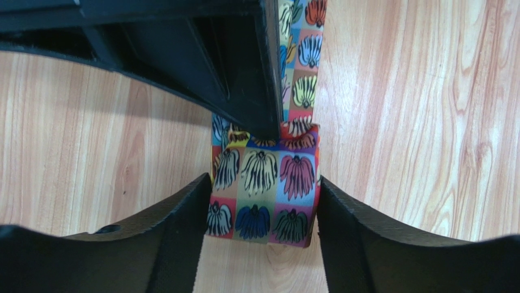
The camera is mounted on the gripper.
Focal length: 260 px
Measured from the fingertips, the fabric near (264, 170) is 3.5 cm away.
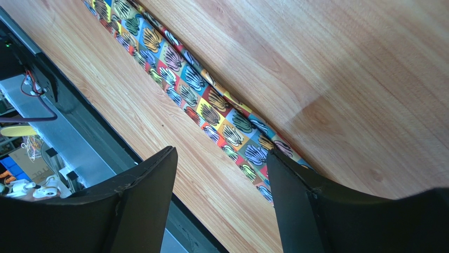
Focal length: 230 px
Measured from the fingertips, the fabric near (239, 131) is 2.5 cm away.
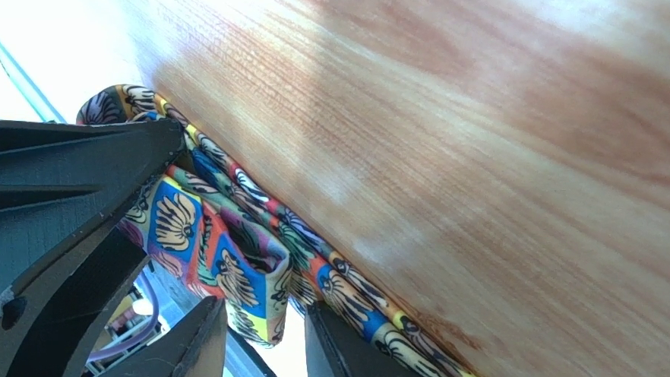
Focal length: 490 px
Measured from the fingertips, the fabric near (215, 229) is 2.7 cm away.
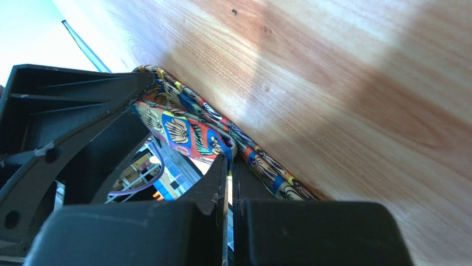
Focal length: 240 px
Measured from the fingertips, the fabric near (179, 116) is 4.2 cm away.
